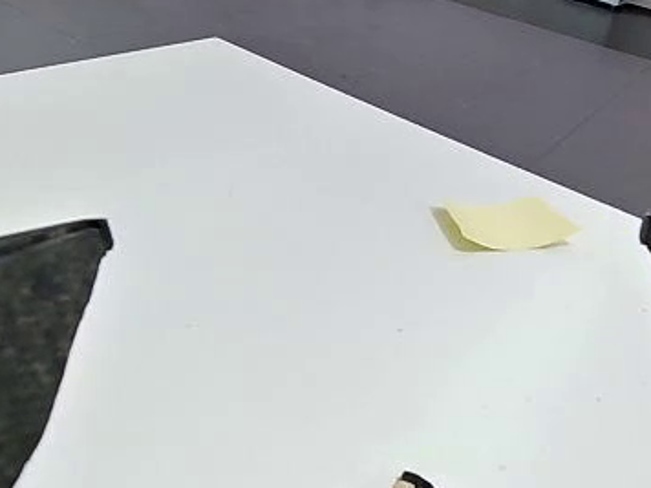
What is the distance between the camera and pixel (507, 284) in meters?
0.317 m
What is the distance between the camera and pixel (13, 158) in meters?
0.382 m
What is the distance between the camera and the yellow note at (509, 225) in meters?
0.367 m
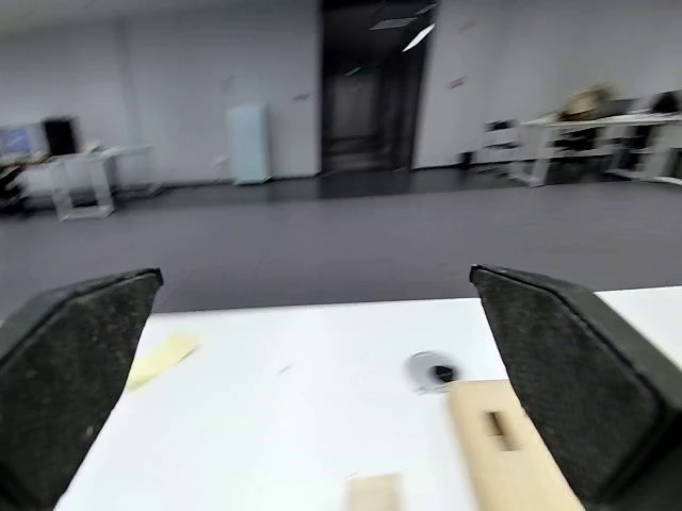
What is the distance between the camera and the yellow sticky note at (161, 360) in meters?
0.416 m
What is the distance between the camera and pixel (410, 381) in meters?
0.351 m
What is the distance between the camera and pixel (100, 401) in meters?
0.070 m
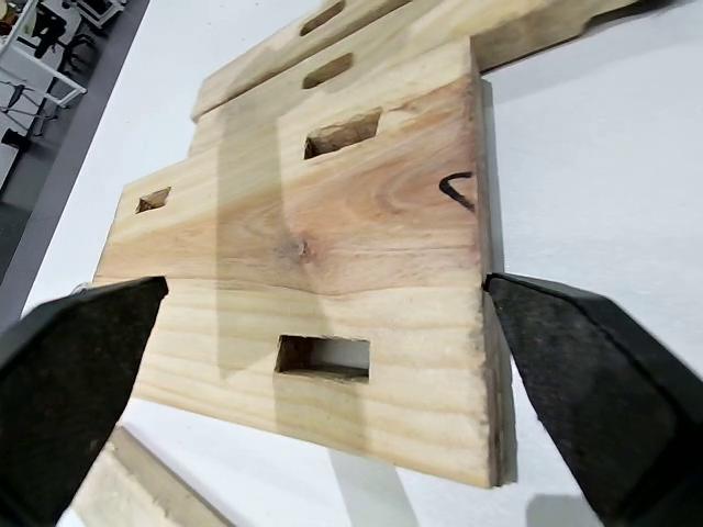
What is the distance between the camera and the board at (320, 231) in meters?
0.137 m
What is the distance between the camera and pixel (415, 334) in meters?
0.103 m
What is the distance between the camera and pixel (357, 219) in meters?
0.127 m
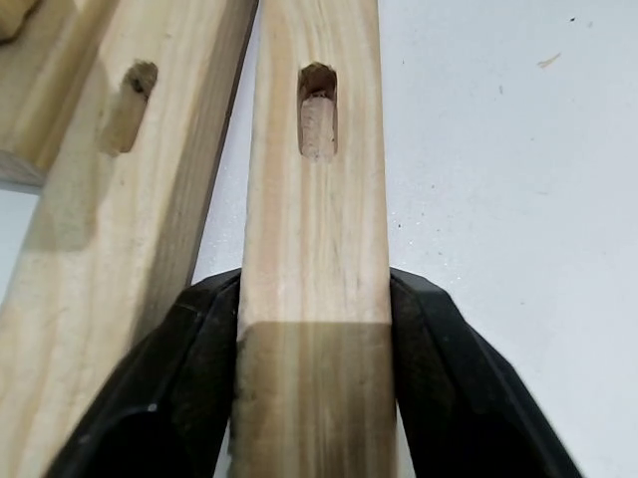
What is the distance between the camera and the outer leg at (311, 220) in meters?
0.081 m
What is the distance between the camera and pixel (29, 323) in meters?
0.072 m
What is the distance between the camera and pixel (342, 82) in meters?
0.094 m
